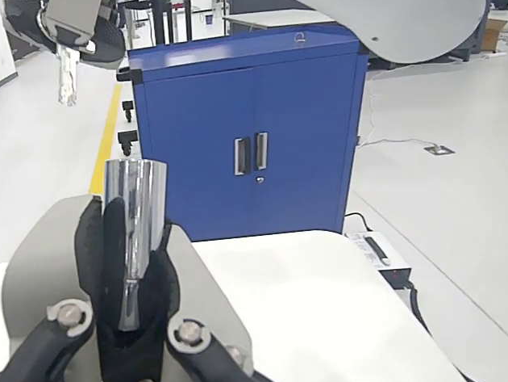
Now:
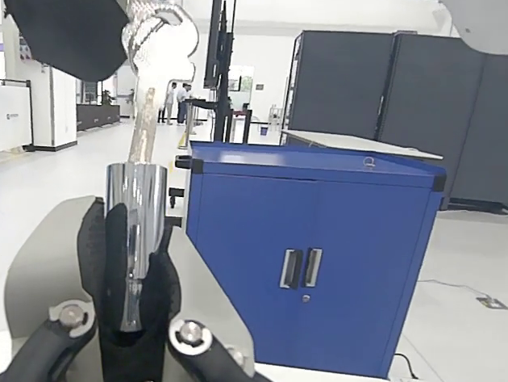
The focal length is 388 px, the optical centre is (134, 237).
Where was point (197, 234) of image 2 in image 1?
[151, 142]
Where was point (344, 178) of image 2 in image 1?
[277, 59]
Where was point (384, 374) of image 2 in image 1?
[338, 228]
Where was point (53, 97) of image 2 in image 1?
out of view
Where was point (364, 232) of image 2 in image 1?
[303, 107]
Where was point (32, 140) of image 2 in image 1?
out of view
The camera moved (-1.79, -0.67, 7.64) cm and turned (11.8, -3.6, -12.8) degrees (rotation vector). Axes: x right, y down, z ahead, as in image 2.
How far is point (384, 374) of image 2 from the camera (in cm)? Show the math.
In image 1: (338, 228)
Lens distortion: too large to triangulate
Estimated depth ≈ 111.8 cm
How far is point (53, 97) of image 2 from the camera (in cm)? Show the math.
In image 1: out of view, so can't triangulate
Estimated depth ≈ 589.4 cm
